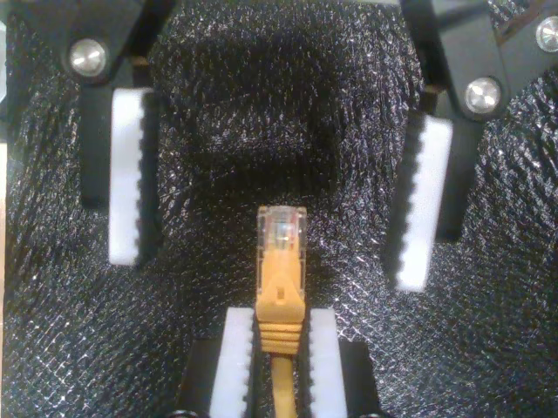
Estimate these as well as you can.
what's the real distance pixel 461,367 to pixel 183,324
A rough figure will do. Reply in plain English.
I'd say 21 cm.

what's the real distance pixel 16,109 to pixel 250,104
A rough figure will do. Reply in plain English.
I'd say 19 cm.

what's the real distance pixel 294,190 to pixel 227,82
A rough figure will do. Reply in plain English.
I'd say 10 cm.

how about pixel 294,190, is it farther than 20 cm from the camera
Yep

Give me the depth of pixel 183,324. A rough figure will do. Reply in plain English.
Roughly 41 cm.

